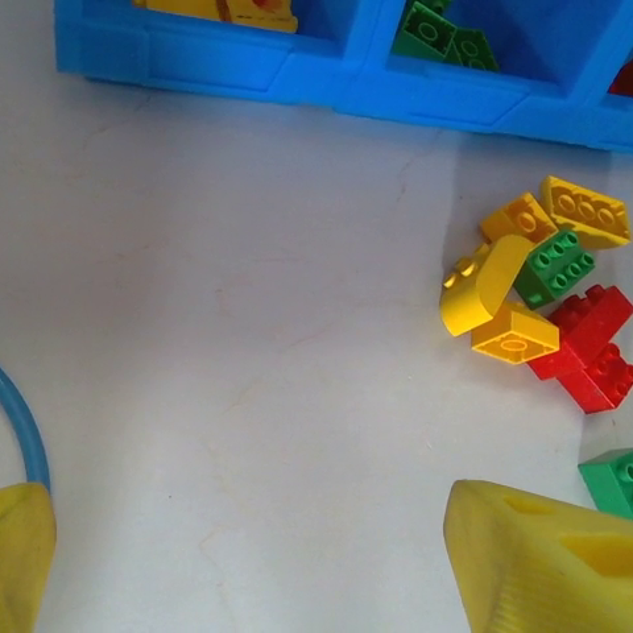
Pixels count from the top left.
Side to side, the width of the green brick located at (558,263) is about 3.0 centimeters.
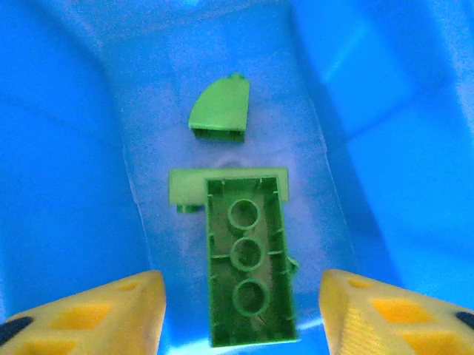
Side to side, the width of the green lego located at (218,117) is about 2.9 centimeters.
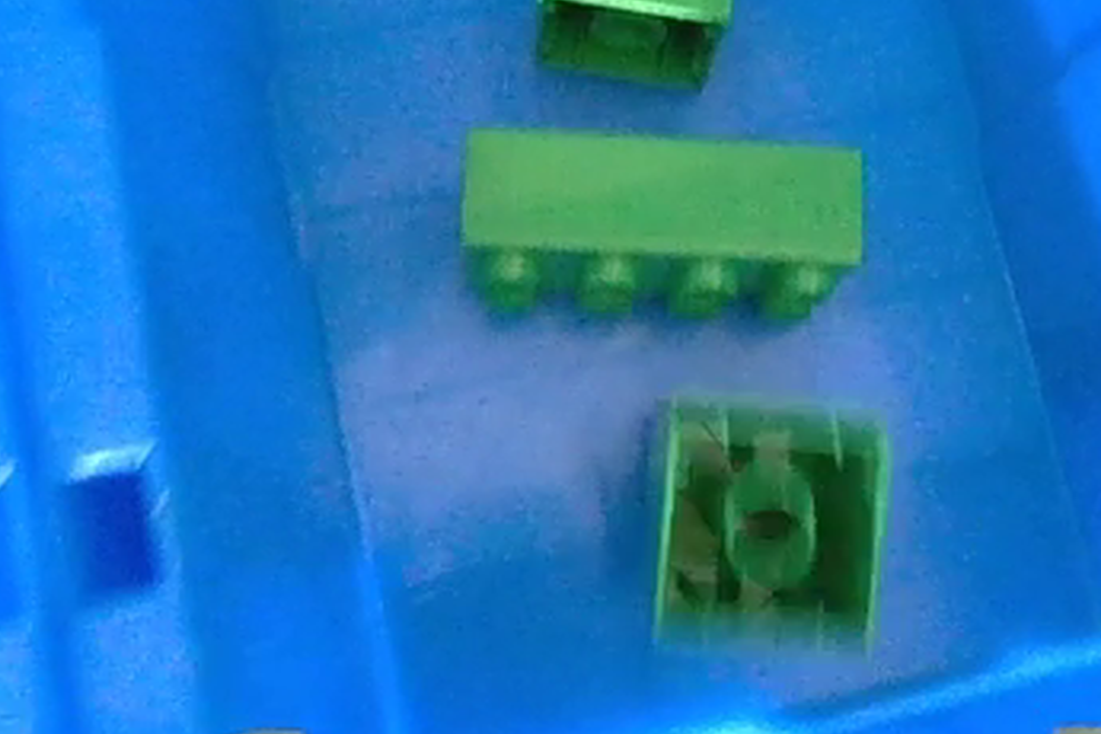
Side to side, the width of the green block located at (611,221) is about 2.7 centimeters.
